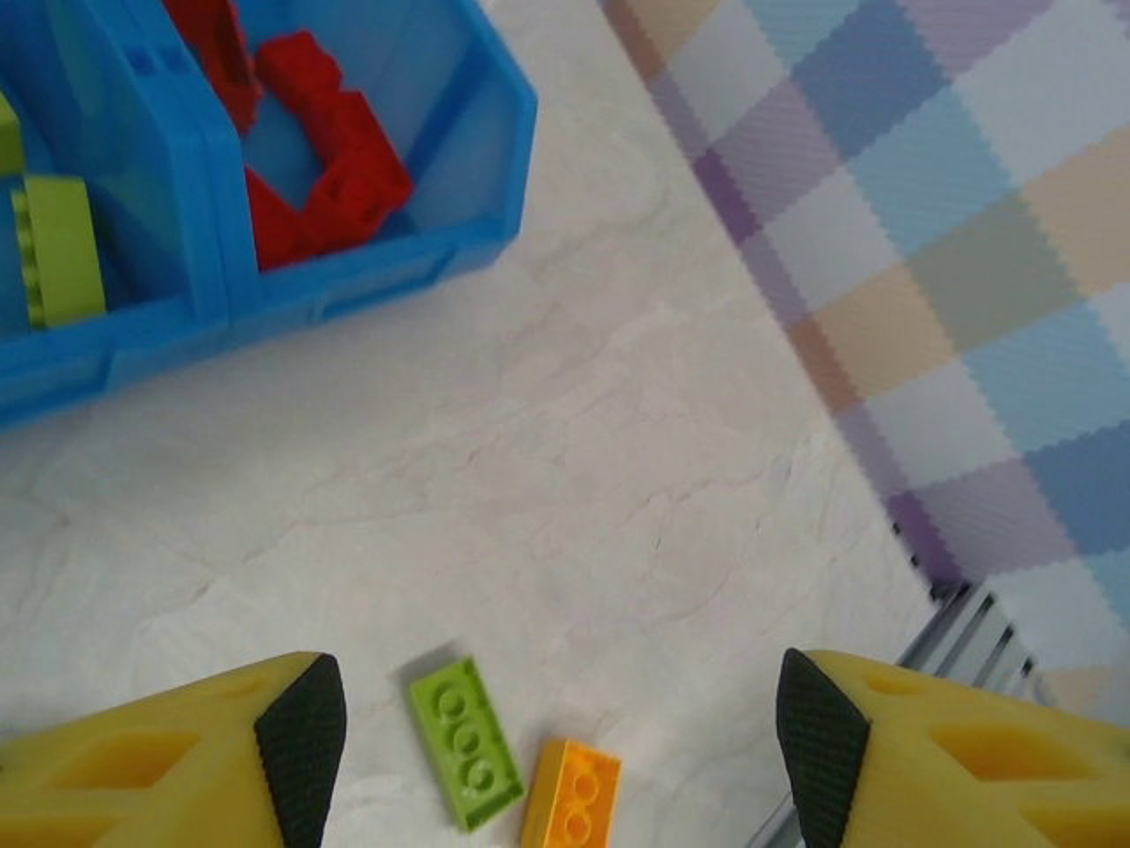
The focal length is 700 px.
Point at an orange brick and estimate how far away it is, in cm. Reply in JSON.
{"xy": [574, 797], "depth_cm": 29.7}
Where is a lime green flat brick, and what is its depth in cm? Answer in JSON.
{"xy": [468, 744], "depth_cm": 29.5}
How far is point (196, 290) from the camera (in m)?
0.242
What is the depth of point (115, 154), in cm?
24.3
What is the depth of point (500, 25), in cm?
49.9
